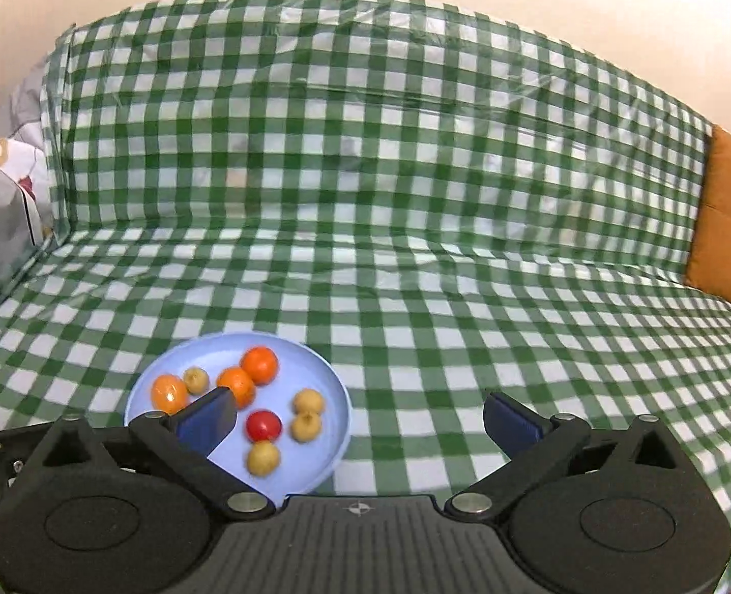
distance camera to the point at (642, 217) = 652 mm.
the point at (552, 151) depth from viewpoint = 597 mm.
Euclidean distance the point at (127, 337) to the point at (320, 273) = 269 mm.
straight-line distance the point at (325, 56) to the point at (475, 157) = 298 mm.
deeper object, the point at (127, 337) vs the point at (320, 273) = The point at (320, 273).
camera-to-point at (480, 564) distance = 42 mm.
